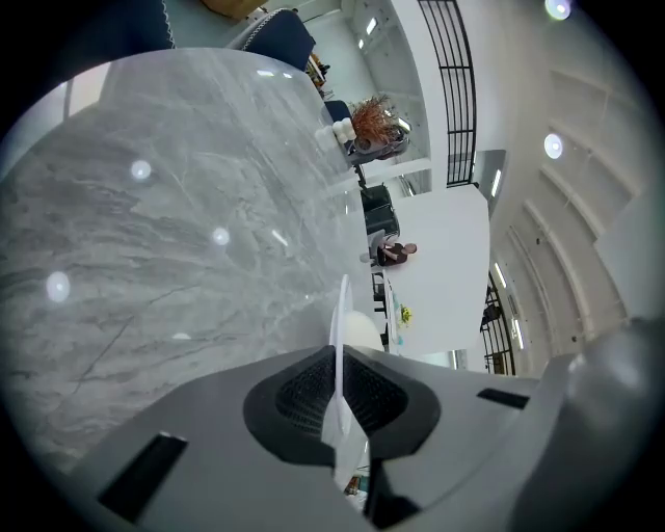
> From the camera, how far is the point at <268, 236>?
13.0cm
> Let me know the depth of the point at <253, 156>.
11.9cm
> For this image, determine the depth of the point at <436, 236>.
309.1cm
